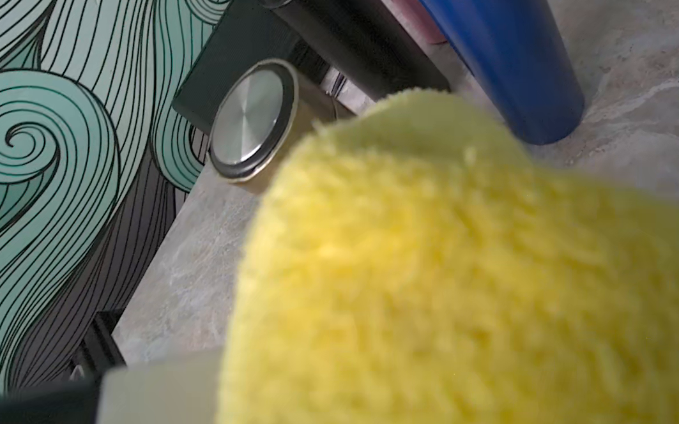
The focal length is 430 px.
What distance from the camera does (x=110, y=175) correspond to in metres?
0.656

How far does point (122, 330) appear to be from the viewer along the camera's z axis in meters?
0.645

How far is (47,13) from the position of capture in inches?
21.48

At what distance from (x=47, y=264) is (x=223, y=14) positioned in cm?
40.0

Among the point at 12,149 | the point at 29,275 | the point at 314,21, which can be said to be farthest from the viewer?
the point at 29,275

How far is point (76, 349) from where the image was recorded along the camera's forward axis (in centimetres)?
72.3

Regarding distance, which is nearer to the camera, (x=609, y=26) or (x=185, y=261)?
(x=609, y=26)

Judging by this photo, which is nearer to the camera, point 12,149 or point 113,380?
point 113,380

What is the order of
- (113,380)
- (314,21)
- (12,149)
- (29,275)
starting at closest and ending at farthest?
(113,380) → (314,21) → (12,149) → (29,275)

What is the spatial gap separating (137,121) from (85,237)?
0.549 feet

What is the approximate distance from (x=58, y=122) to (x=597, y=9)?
639 millimetres

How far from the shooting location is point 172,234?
64.9 cm

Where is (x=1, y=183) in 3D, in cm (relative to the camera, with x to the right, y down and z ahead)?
(-40.3, -3.8, 58.8)

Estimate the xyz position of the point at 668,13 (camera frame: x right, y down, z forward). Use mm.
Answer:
(270, -151, 303)

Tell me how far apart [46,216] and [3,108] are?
137mm

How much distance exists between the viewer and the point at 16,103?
56.4 cm

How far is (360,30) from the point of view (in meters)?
0.328

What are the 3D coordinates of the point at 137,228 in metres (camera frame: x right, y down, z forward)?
(-0.296, 0.017, 0.708)

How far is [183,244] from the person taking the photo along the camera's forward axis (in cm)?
62.3

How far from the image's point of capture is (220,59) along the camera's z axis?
23.74 inches

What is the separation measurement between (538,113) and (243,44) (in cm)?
41.0

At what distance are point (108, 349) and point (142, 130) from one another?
0.283 meters
